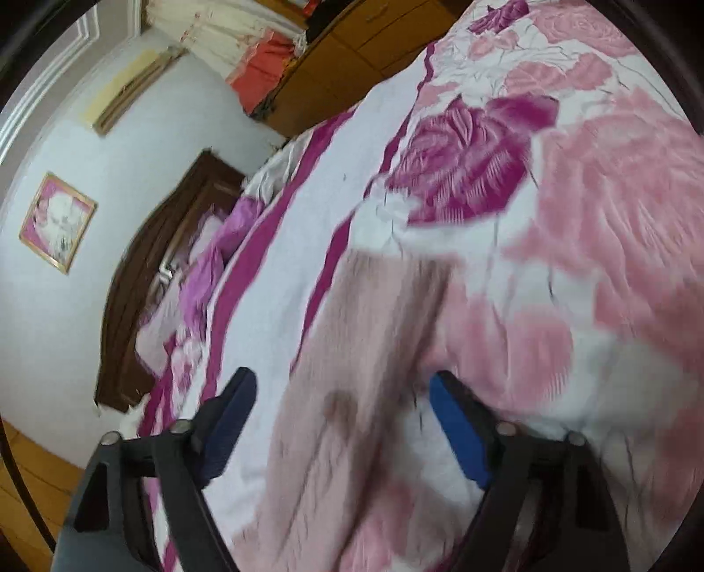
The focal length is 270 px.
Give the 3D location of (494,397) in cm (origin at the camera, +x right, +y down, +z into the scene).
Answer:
(4.9, 3.0, 7.1)

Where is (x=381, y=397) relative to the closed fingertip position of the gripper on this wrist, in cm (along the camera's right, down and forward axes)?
(1.6, 0.2, -2.6)

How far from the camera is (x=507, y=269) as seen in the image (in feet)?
0.262

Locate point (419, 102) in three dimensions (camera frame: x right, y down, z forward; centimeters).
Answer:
(6.8, -16.8, 17.4)

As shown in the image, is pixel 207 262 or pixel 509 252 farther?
pixel 207 262

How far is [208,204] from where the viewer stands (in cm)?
157.6

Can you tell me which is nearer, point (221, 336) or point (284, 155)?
point (221, 336)

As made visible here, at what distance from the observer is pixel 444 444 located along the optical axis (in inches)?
3.11

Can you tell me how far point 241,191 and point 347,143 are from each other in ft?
5.349

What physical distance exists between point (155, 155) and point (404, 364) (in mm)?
2133

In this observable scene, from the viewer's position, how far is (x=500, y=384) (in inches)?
2.76

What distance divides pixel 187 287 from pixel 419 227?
2.148 feet

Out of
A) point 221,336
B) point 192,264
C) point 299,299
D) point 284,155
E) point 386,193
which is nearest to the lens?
point 386,193

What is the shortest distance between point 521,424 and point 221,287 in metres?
0.524

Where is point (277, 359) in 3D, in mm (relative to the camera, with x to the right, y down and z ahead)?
(-51, 47, 216)

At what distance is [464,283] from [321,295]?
108 mm

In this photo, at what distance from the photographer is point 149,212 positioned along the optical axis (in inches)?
57.10

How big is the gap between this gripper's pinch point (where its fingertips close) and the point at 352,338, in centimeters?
2.0

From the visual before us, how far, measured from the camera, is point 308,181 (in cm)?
33.2

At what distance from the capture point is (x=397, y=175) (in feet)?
0.512

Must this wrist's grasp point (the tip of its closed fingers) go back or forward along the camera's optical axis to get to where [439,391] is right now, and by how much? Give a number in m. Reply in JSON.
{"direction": "back", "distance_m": 0.045}

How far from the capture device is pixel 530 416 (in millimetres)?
59

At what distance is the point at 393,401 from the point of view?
0.334 ft

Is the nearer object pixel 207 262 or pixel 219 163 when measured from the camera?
pixel 207 262

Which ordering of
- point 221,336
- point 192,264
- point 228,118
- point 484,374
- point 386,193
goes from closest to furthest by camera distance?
point 484,374, point 386,193, point 221,336, point 192,264, point 228,118

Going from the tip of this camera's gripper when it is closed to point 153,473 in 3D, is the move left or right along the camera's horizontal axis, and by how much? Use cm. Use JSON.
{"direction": "left", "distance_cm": 5.7}

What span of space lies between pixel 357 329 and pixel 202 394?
1.543ft
